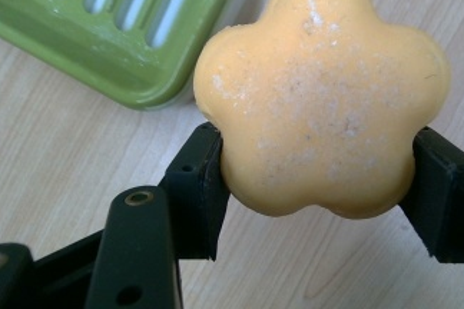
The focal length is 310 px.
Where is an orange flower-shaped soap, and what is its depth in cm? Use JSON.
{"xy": [322, 80], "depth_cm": 6.5}
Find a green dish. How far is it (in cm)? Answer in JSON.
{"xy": [83, 15], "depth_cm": 14.5}
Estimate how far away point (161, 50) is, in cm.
14.7
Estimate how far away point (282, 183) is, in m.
0.070
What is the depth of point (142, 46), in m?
0.148
